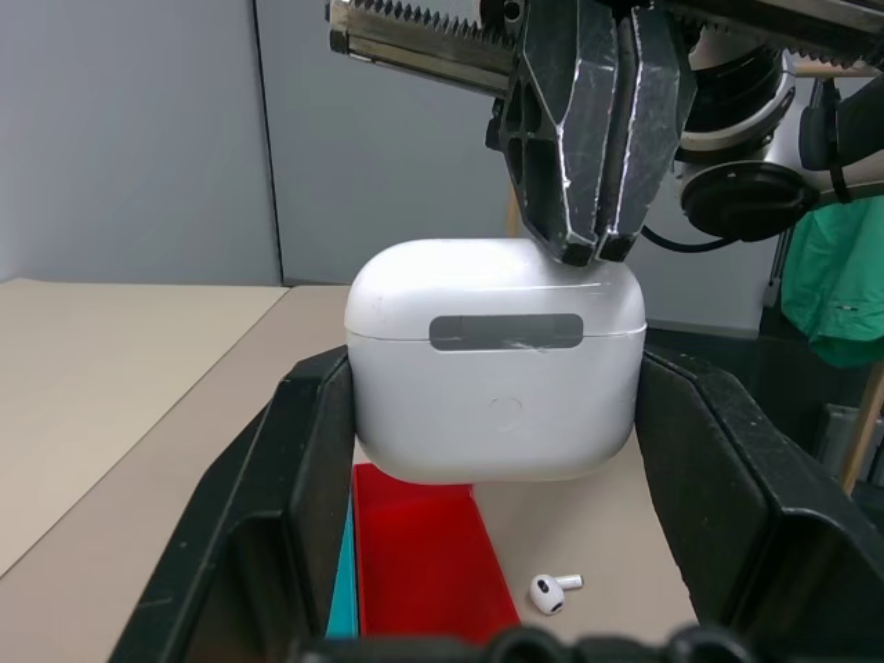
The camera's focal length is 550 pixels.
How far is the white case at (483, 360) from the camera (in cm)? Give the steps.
Actual size ≈ 4.8 cm
Edge pixels: (351, 364), (639, 356)
Size in pixels = √((639 − 351)² + (364 − 356)²) = 288 px
Distance = focal length × actual size ÷ size in pixels = 550 × 4.8 ÷ 288 = 9.2 cm
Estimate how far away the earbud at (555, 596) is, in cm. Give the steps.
Actual size ≈ 1.4 cm
Edge pixels: (555, 578), (555, 612)
Size in pixels = 612 − 578 = 34 px
Distance = focal length × actual size ÷ size in pixels = 550 × 1.4 ÷ 34 = 22.6 cm
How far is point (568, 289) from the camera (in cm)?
8.6
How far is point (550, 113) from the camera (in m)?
0.083
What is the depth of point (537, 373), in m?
0.090
